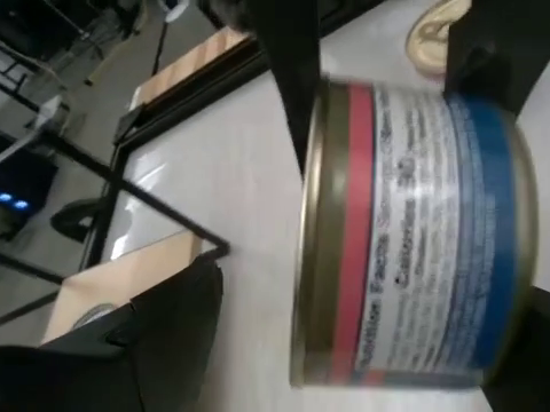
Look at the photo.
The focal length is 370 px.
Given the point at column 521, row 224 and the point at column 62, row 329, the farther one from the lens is the point at column 62, row 329.
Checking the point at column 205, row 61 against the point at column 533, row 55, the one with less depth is the point at column 533, row 55.
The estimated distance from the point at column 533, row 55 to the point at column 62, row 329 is 417 mm.
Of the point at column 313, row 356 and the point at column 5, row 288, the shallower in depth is the point at column 313, row 356.
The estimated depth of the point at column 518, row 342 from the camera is 70 mm.
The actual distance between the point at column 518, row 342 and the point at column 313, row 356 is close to 41 mm.
